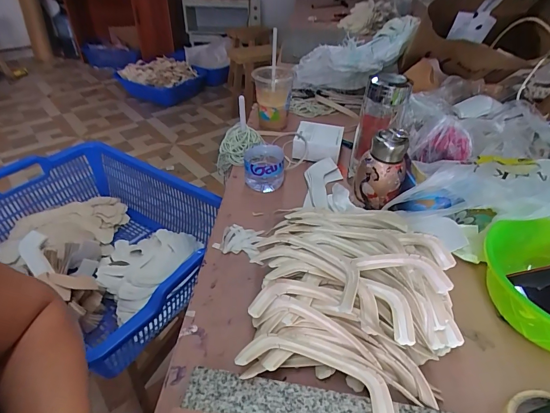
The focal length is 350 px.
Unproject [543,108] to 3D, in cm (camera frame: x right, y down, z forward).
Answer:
(53.1, -19.4, 68.6)

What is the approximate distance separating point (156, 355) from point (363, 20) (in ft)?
5.01

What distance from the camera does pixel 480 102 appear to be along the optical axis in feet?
2.26

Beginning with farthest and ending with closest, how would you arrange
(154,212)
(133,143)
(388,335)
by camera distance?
(133,143) → (154,212) → (388,335)

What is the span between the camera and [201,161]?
2.02 m

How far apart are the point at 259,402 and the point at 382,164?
35.0cm

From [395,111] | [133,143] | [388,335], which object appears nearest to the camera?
[388,335]

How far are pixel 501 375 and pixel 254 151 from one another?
0.48 metres

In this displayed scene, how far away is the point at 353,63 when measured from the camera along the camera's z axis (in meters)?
0.77

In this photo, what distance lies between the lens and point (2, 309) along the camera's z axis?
0.30m

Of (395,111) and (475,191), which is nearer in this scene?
(475,191)

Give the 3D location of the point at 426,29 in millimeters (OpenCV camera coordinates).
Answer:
(287, -333, 656)

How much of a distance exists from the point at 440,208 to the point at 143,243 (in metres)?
0.63

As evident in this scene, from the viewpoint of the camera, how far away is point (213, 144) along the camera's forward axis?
2.28m

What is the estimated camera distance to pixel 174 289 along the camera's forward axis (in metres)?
0.56

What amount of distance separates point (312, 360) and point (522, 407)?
20.5 cm

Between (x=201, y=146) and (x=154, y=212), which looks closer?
(x=154, y=212)

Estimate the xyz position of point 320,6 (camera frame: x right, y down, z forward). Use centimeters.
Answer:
(22.2, -98.1, 170.1)

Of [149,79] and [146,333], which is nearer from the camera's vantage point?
[146,333]

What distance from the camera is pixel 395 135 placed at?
497 millimetres

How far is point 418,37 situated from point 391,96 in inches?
10.24

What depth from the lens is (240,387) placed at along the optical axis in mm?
331

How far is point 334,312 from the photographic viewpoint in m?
0.37
